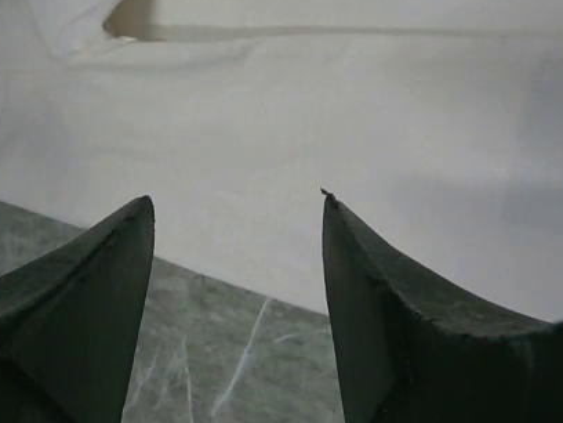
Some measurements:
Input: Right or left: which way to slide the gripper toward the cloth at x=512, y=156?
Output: The answer is right.
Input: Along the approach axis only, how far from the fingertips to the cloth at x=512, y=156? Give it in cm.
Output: Still 4.1 centimeters.
